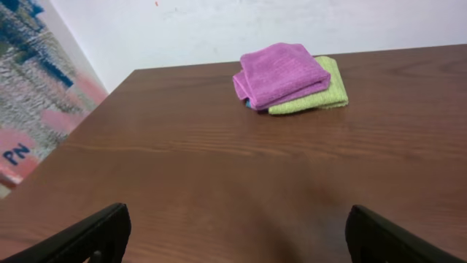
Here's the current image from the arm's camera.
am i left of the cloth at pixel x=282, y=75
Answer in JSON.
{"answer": true}

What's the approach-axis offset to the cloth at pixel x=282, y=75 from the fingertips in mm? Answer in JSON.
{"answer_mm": 365}

